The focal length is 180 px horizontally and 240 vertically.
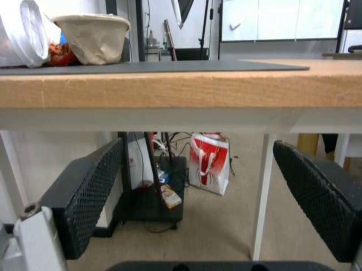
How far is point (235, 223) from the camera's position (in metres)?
1.14

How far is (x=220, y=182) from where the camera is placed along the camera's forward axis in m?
1.34

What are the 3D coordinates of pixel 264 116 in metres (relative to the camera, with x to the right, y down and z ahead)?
(0.077, -0.013, 0.171)

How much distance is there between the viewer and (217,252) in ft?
3.19

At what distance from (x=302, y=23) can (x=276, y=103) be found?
279.4cm

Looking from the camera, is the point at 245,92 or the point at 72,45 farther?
the point at 72,45

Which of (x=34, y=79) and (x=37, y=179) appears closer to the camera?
(x=34, y=79)

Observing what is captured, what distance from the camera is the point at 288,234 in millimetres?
1052

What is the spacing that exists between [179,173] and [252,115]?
4.263 ft

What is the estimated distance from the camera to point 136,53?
1357 mm

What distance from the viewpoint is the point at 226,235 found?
3.486 feet

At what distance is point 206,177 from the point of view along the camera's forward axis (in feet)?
4.49

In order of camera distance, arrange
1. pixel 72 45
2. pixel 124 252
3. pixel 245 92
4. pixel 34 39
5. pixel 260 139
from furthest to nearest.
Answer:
pixel 260 139 → pixel 124 252 → pixel 72 45 → pixel 34 39 → pixel 245 92

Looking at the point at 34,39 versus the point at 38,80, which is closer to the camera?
the point at 38,80

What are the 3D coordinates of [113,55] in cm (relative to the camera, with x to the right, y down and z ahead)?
(-14.5, -12.8, 38.9)

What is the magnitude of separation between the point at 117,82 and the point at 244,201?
1328 mm

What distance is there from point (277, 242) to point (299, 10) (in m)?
2.24

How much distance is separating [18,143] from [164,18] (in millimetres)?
2218

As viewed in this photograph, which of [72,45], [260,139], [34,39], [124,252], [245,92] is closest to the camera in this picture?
[245,92]

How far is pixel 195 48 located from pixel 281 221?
6.927ft

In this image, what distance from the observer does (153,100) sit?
15.4cm

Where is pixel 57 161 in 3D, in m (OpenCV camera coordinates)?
(-0.658, 0.100, 0.961)

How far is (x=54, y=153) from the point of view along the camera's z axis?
3.119 ft
